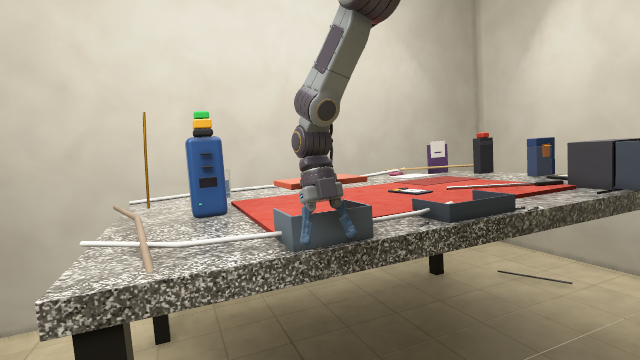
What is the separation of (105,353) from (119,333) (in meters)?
0.035

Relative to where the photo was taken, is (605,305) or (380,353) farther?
(605,305)

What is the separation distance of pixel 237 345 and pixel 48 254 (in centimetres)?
124.8

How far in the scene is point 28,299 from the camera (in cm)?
197.5

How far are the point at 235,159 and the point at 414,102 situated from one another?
1548 millimetres

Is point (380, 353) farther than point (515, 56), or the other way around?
point (515, 56)

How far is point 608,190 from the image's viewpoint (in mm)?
1094

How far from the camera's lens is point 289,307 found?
2073mm

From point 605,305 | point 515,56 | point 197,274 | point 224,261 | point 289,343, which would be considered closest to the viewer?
point 197,274

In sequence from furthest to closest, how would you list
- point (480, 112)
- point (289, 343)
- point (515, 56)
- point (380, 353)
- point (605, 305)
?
point (480, 112), point (515, 56), point (605, 305), point (289, 343), point (380, 353)

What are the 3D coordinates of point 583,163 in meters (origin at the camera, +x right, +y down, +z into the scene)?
(0.905, -0.057, 1.203)

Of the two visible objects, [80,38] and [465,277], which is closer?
[80,38]

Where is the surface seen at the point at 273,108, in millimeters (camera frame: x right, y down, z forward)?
(-326, -502, 2459)

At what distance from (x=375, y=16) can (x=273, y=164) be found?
6.459 feet

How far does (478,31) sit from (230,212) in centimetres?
292.9

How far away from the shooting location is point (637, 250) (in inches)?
85.53

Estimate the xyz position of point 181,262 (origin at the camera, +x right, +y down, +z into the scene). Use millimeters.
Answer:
(-260, 155, 658)

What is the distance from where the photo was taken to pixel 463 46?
3085mm

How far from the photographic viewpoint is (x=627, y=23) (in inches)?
83.10

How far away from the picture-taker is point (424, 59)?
293.2 cm

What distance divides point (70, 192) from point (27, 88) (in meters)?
0.606

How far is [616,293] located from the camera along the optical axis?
6.462 ft

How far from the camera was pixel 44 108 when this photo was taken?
1.958 meters
